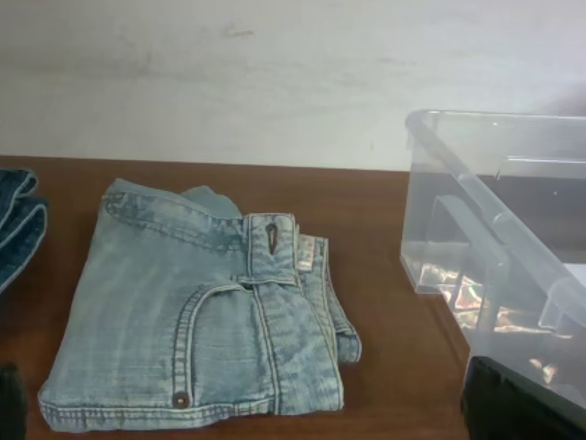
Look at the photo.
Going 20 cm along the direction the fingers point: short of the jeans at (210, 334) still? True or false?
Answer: false
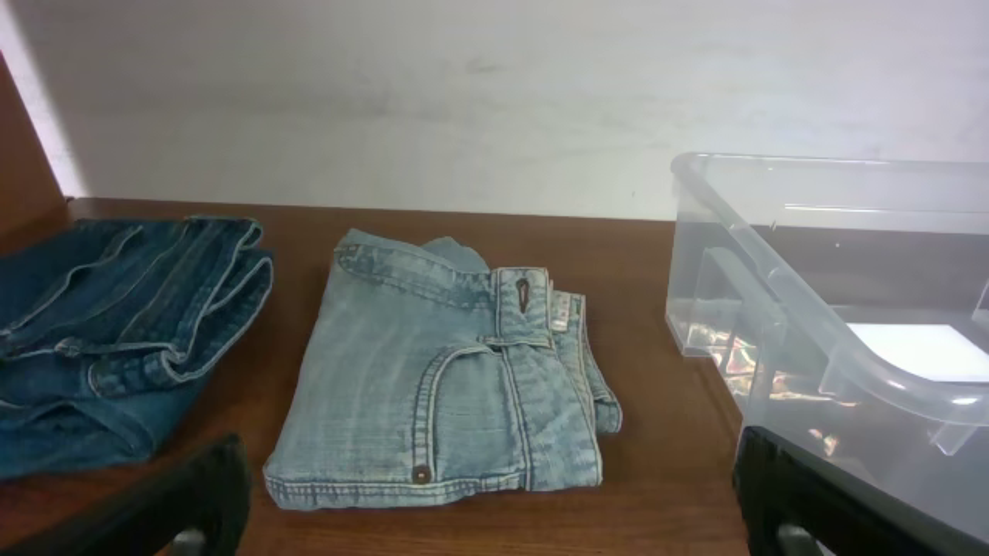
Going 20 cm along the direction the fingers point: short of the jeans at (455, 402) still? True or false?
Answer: false
